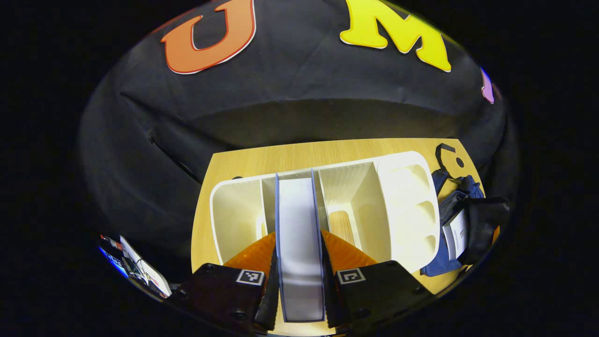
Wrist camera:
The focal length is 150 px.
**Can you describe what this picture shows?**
My gripper is holding a flat, book-like object with blue edges over a cream container with compartments on a light wooden surface, with dark fabric and large colourful letters behind it.

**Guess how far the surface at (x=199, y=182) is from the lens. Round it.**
62 cm

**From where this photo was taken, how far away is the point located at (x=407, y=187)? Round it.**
18 cm

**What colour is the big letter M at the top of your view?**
The letter M is yellow.

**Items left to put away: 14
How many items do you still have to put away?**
14 items.

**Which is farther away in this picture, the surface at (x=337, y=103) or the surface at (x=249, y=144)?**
the surface at (x=249, y=144)

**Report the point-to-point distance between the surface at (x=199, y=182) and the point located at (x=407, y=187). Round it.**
80 cm

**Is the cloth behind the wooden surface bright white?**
No, the cloth behind the wooden surface is black.

